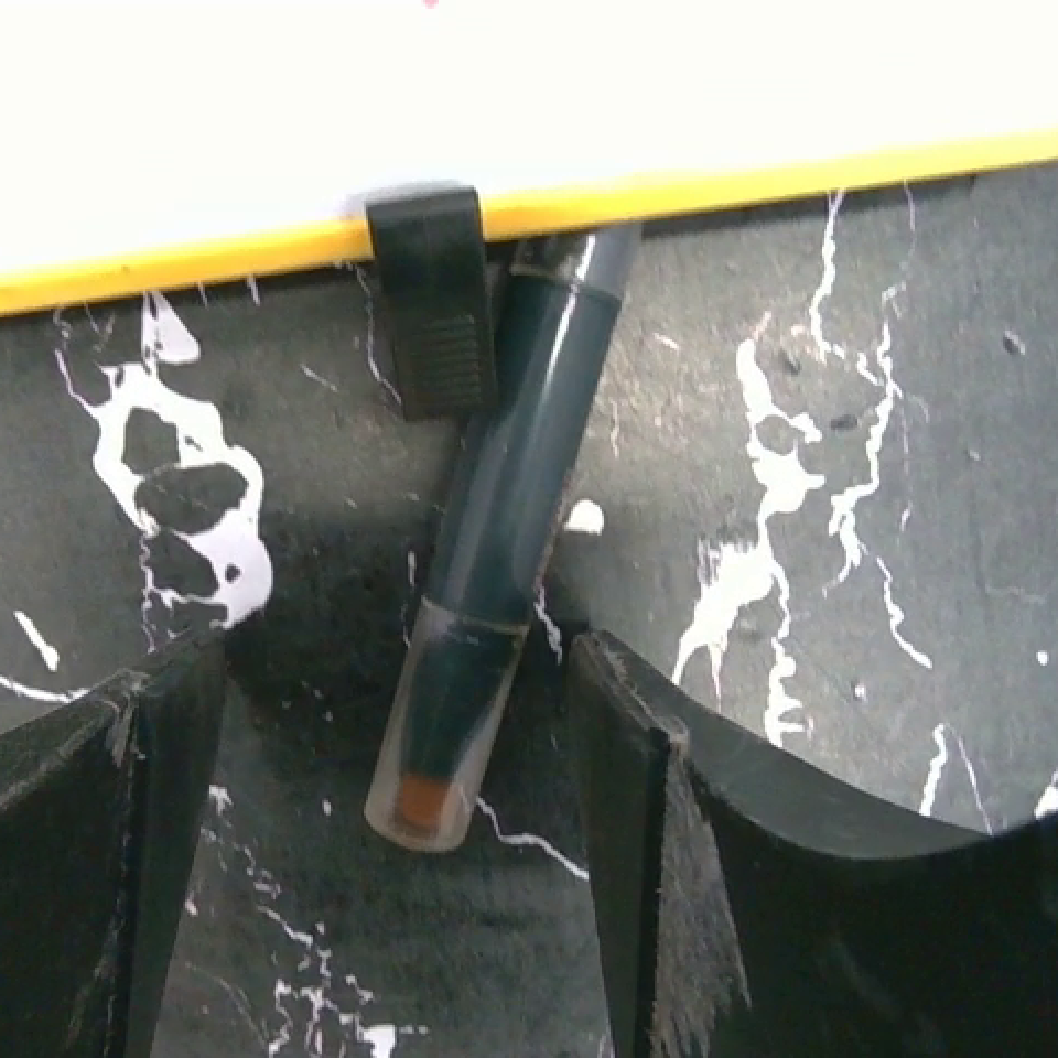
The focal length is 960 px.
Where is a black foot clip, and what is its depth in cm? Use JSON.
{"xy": [430, 298], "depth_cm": 11.8}
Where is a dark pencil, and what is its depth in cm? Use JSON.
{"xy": [505, 488], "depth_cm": 13.7}
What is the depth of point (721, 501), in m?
0.15
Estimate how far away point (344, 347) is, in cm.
14.7
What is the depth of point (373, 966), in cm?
16.2
